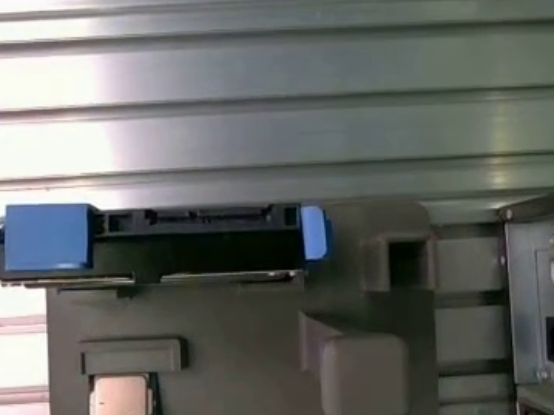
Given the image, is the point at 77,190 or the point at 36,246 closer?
the point at 36,246

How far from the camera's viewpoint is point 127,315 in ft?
1.086

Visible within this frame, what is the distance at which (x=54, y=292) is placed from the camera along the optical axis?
0.332 metres

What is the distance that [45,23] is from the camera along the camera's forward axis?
354 millimetres

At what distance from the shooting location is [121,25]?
0.356 m

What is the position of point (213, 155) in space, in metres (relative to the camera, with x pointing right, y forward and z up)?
(-0.036, 0.352, 0.030)

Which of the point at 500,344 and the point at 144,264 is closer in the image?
the point at 144,264

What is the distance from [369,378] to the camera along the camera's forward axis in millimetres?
201

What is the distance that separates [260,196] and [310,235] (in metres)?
0.166

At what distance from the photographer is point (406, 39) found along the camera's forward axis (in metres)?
0.367

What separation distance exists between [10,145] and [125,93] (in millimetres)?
73

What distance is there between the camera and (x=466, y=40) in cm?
37.0

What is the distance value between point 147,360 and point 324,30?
0.213m

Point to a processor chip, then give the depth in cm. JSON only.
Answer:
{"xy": [121, 406], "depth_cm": 31.7}

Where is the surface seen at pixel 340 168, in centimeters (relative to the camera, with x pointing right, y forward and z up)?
(3.6, 35.7, 2.2)

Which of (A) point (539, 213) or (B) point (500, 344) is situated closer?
(A) point (539, 213)

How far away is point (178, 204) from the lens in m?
0.351

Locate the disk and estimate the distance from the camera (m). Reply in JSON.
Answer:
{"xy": [204, 224], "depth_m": 0.194}

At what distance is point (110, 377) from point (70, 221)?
0.162 metres
